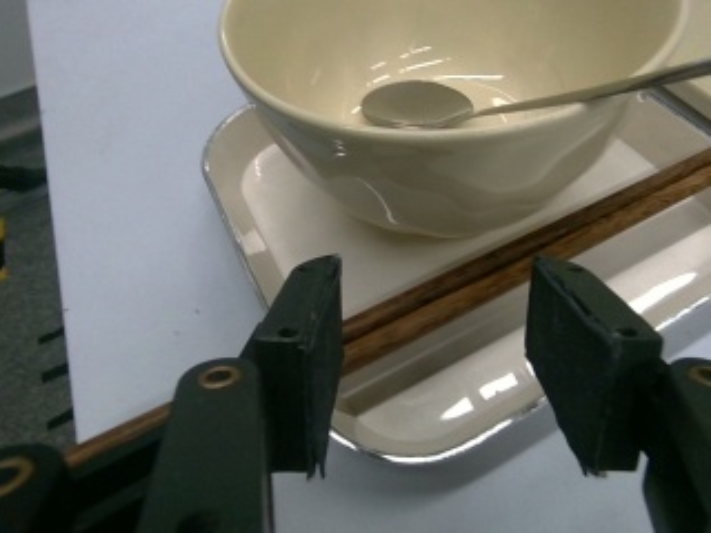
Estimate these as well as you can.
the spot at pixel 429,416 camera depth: 5.1 inches
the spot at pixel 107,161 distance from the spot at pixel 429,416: 6.9 inches
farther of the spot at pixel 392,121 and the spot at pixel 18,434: the spot at pixel 18,434
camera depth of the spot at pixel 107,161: 8.4 inches
